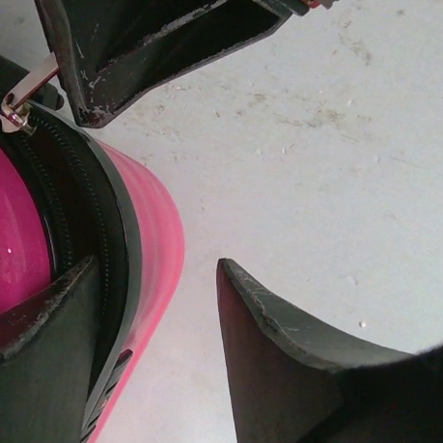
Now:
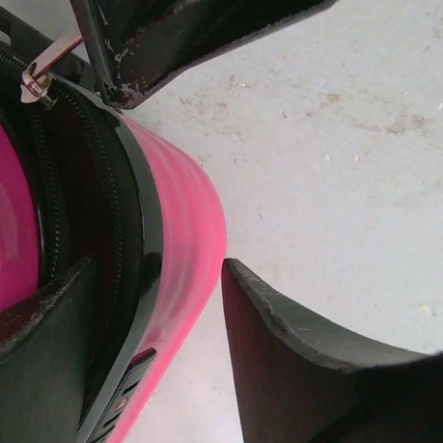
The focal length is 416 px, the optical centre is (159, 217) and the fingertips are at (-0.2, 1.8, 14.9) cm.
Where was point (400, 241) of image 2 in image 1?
[324, 222]
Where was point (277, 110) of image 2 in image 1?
[211, 110]
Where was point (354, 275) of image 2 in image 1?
[288, 255]
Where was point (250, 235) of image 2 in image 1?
[194, 226]
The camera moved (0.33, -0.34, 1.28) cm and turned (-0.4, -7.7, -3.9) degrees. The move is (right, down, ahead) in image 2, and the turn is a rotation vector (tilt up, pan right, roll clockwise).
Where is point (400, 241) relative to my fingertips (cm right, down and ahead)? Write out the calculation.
In image 1: (324, 222)
Lens distortion: small
Corrected for the turn = (324, 222) rotated by (0.4, 7.7, 3.9) degrees = (392, 233)
Disparity in x = 392 - 400 = -8 px, too small to triangulate
Depth by eye ≈ 19.7 cm
Right of the camera = (x - centre x) × depth / focal length = (400 - 159) × 19.7 / 416 = 11.4 cm
Down from the camera = (y - centre y) × depth / focal length = (241 - 217) × 19.7 / 416 = 1.1 cm
Offset = (right, down, depth) - fingertips = (11.4, 1.1, 19.7) - (-0.2, 1.8, 14.9) = (11.6, -0.7, 4.8) cm
Is that point where the fingertips would close? no
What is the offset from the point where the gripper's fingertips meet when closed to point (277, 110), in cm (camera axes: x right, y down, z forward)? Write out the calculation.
In image 1: (211, 110)
Lens distortion: small
Corrected for the turn = (211, 110) rotated by (0.4, 7.7, 3.9) degrees = (277, 110)
Disparity in x = 277 - 277 = 0 px, too small to triangulate
Depth by eye ≈ 22.6 cm
Right of the camera = (x - centre x) × depth / focal length = (277 - 159) × 22.6 / 416 = 6.4 cm
Down from the camera = (y - centre y) × depth / focal length = (110 - 217) × 22.6 / 416 = -5.8 cm
Offset = (right, down, depth) - fingertips = (6.4, -5.8, 22.6) - (-0.2, 1.8, 14.9) = (6.6, -7.6, 7.7) cm
Is that point where the fingertips would close? no
